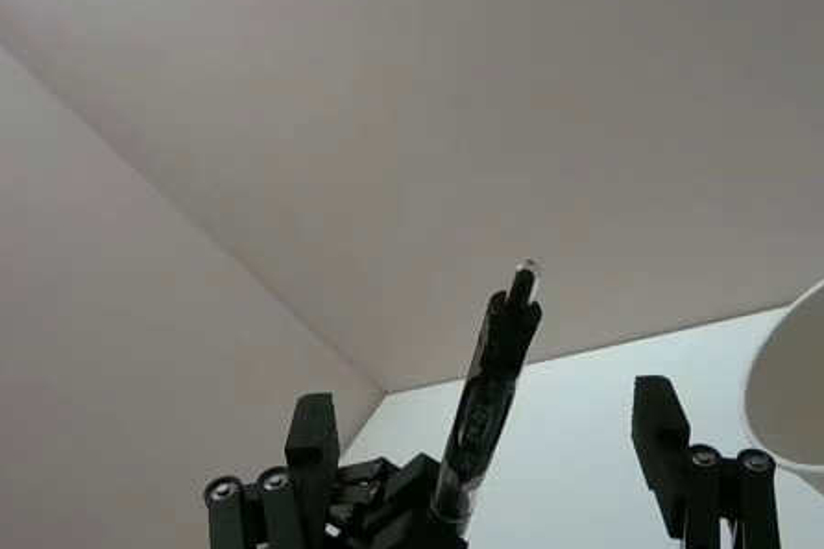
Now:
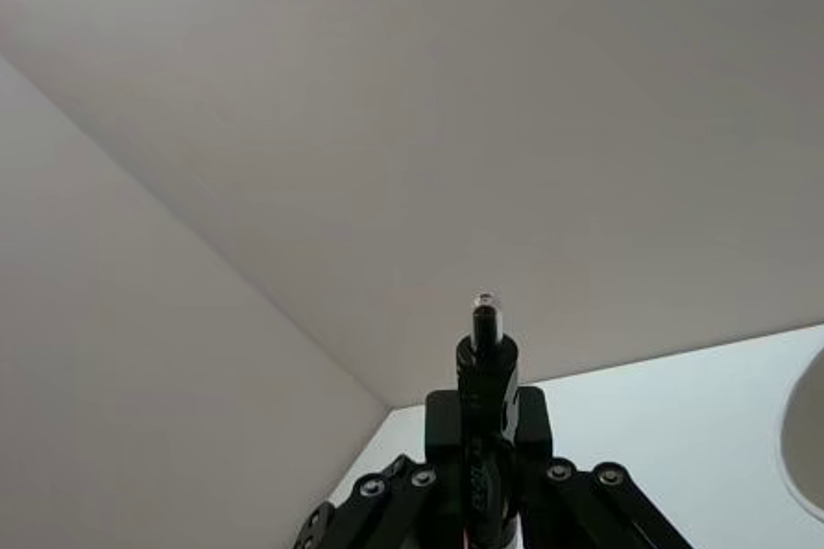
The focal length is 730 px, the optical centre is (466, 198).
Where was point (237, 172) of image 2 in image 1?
[235, 163]
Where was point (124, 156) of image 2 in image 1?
[123, 148]
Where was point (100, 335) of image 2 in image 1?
[102, 323]
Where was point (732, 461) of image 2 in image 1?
[711, 431]
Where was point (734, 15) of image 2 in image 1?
[709, 10]
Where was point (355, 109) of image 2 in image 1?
[351, 101]
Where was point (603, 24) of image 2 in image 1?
[587, 19]
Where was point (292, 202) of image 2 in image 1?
[289, 192]
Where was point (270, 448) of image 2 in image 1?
[268, 432]
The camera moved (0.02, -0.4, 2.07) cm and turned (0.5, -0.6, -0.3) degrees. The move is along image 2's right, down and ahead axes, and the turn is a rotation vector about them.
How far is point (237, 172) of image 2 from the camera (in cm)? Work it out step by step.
Same point in image 1: (235, 163)
Lens distortion: small
With the camera's turn undone = (235, 163) rotated by (-0.5, 0.6, 0.3) degrees = (244, 168)
Parallax in x = 244 − 237 = 7 px, too small to triangulate
Depth by eye ≈ 67.9 cm
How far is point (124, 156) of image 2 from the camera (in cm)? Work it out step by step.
Same point in image 1: (123, 148)
Lens distortion: small
With the camera's turn undone = (123, 148) rotated by (-0.5, 0.6, 0.3) degrees = (133, 153)
Parallax in x = 133 − 124 = 9 px, too small to triangulate
Depth by eye ≈ 80.9 cm
